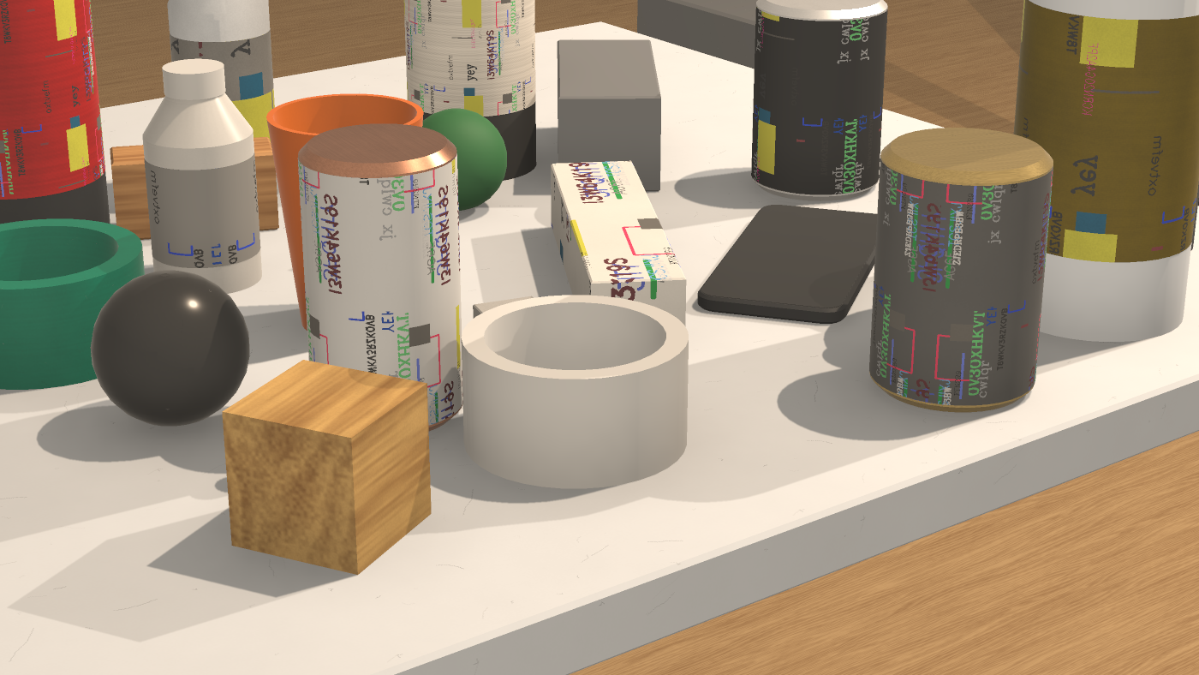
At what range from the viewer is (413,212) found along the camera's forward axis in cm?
85.1

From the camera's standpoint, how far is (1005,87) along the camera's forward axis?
4013mm

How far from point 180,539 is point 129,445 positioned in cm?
9.3

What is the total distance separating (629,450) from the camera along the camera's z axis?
33.21 inches

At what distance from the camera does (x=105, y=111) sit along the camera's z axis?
4.474 ft

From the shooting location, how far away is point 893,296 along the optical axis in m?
0.909

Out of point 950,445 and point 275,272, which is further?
point 275,272

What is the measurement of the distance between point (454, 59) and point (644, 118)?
0.373ft

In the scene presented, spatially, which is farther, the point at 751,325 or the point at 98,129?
the point at 98,129

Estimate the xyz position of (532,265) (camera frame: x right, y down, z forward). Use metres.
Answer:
(-0.035, -0.037, 1.090)

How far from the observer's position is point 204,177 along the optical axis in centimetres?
102.5

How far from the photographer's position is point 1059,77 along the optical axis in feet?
3.142

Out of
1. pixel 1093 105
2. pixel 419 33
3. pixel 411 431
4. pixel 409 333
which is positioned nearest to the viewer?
pixel 411 431

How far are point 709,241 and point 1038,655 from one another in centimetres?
105.0

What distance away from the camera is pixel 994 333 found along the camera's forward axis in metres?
0.898

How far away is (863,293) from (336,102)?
279 millimetres

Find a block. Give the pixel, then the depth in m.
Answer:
(328, 465), 0.764 m

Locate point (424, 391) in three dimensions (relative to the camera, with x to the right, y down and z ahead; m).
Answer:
(-0.067, 0.021, 0.801)
